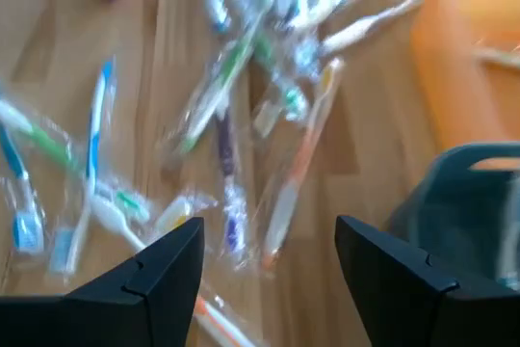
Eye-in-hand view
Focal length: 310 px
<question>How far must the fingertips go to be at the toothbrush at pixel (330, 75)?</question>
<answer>20.0 cm</answer>
